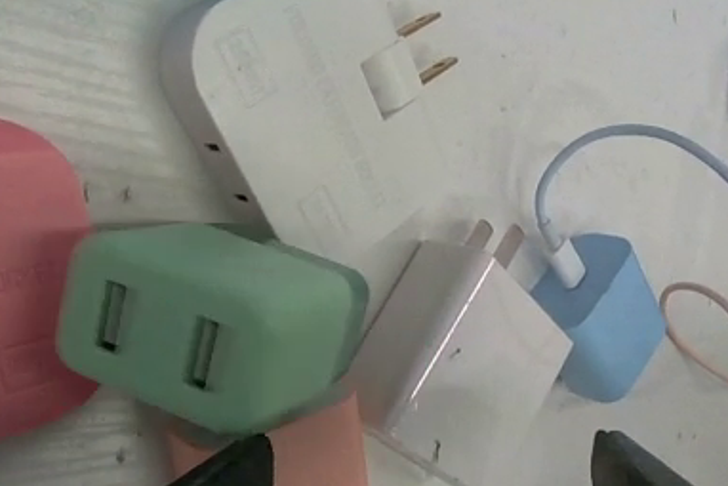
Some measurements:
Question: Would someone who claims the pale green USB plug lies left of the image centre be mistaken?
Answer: No

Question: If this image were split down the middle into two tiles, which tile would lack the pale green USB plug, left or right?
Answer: Right

